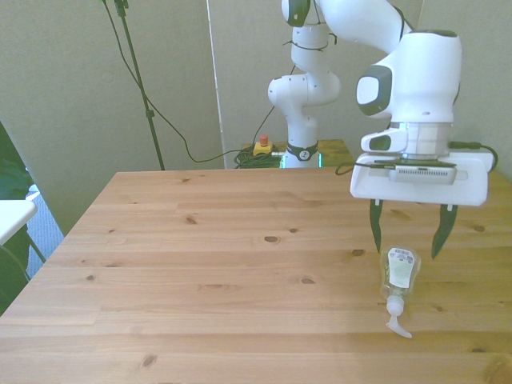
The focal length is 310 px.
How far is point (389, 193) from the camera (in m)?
0.512
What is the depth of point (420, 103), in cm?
45.0
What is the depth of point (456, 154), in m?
0.477
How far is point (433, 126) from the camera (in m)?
0.448
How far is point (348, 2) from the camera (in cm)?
60.8
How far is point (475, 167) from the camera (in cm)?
46.4
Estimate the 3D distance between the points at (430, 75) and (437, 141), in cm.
9.2
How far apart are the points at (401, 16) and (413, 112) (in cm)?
28.3
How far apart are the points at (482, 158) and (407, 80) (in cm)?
15.9
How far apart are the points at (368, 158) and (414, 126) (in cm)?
8.0
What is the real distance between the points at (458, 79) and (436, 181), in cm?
14.8
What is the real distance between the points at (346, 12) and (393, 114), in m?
0.265
